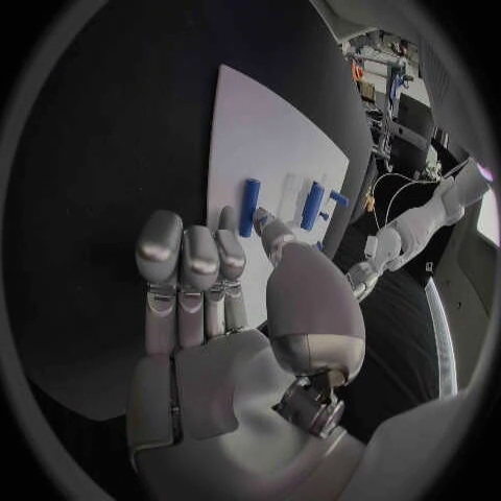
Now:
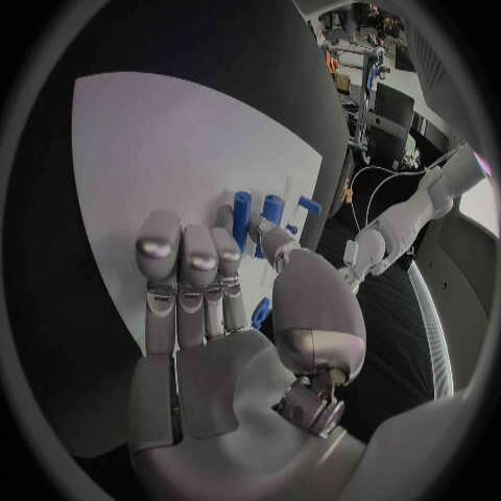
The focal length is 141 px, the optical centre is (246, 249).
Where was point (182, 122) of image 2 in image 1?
[273, 119]
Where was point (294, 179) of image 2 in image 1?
[328, 173]
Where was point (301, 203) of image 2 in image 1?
[332, 195]
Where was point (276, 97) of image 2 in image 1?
[320, 110]
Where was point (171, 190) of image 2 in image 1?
[262, 160]
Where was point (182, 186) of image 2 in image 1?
[268, 159]
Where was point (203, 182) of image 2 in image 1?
[278, 160]
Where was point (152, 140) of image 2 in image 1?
[258, 124]
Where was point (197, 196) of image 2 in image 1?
[274, 169]
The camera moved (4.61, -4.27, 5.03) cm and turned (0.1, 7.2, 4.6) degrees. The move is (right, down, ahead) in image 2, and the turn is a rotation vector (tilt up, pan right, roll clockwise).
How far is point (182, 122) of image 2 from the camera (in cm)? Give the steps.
Same point in image 1: (273, 119)
Lens distortion: too large to triangulate
Depth ≈ 7.2 cm
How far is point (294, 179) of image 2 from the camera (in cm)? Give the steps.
Same point in image 1: (328, 173)
Lens distortion: too large to triangulate
Depth ≈ 20.5 cm
